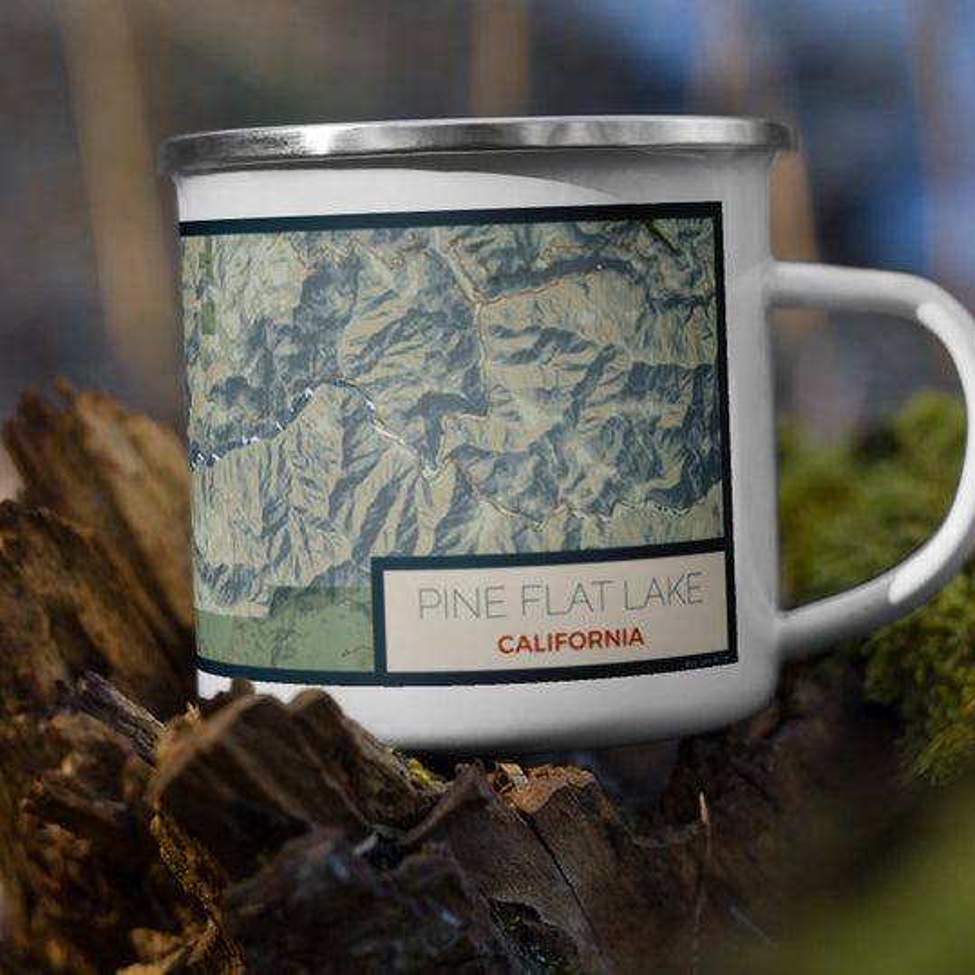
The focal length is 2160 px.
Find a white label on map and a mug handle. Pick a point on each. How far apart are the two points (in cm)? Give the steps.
White label on map: pixel (554, 612), depth ≈ 27.8 cm
Mug handle: pixel (974, 465), depth ≈ 30.0 cm
Gap across the image ≈ 6.1 cm
Depth gap = 30.0 - 27.8 = 2.2 cm
Straight-line distance = √(gap across the image² + depth gap²) = √(6.1² + 2.2²) = 6.5 cm
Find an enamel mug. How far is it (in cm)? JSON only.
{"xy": [516, 422], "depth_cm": 27.7}
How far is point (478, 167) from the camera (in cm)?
27.7
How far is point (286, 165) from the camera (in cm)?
28.3
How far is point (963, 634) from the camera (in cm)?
32.0
